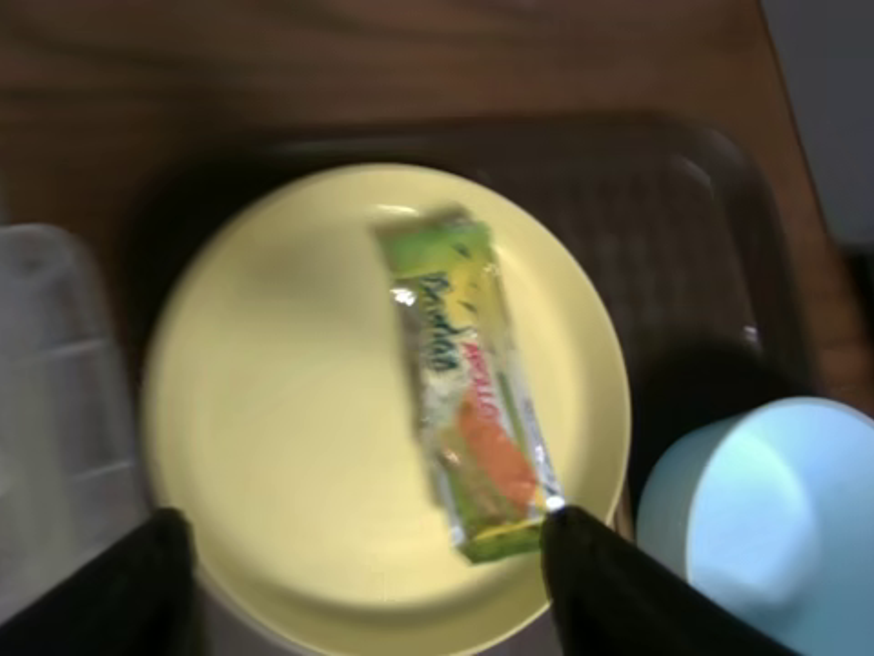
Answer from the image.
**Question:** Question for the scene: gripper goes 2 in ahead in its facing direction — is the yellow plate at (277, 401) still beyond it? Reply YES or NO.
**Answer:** YES.

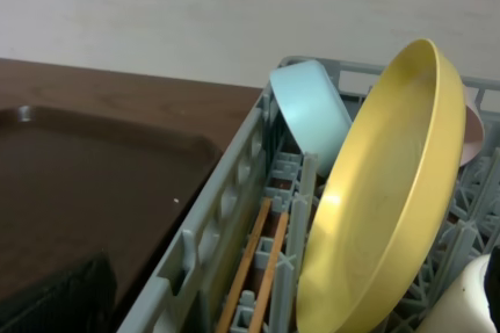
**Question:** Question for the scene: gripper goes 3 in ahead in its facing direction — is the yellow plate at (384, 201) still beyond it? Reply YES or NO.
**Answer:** YES.

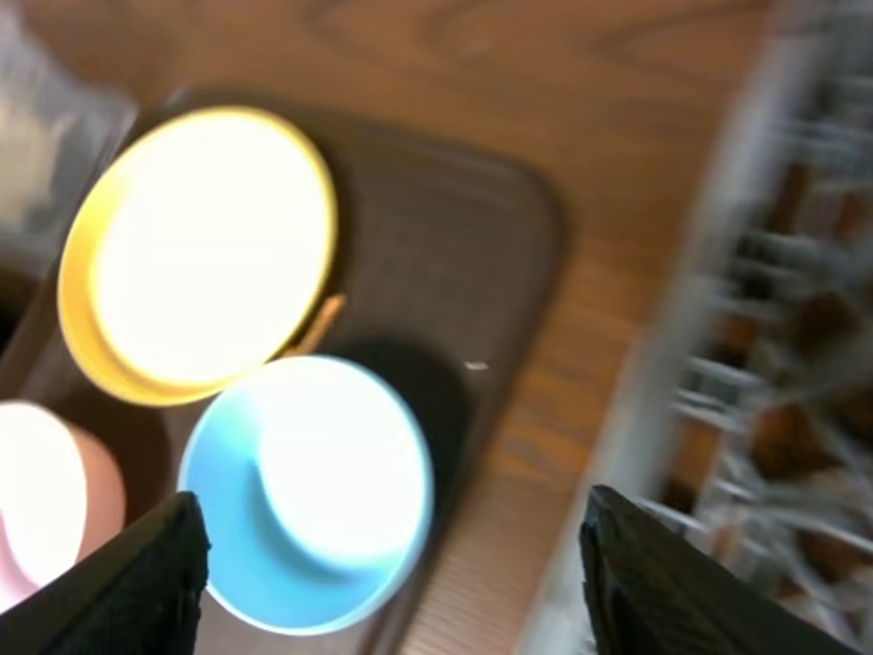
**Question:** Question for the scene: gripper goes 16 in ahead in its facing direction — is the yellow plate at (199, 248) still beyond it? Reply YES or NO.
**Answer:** NO.

